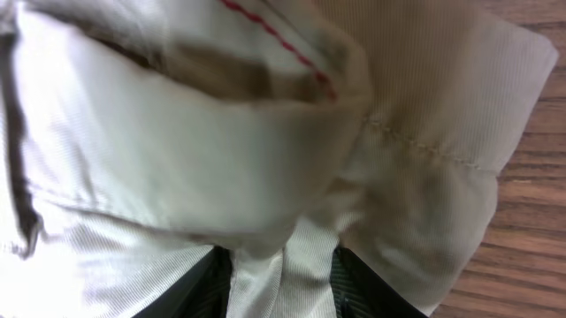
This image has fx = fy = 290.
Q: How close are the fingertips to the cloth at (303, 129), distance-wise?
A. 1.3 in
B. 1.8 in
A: B.
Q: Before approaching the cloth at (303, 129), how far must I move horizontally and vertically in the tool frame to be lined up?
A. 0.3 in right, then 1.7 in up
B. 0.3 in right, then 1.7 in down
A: A.
